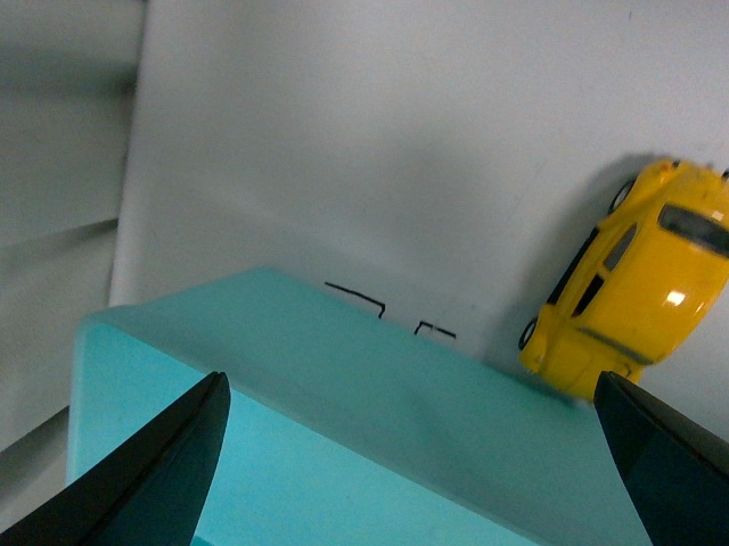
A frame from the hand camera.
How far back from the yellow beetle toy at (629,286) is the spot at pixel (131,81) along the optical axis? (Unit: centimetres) Approx. 6.9 centimeters.
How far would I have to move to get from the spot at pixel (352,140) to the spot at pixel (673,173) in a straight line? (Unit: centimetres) Approx. 12.7 centimeters.
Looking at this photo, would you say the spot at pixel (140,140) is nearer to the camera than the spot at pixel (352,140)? Nope.
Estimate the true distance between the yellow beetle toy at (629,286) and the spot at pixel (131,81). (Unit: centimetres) Approx. 23.3 centimeters.
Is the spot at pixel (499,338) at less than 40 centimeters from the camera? Yep.
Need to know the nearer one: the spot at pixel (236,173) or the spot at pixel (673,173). The spot at pixel (673,173).
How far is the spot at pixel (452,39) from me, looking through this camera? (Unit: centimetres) Approx. 18.4 centimeters.
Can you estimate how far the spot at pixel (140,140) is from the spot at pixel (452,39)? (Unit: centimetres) Approx. 17.0 centimeters.
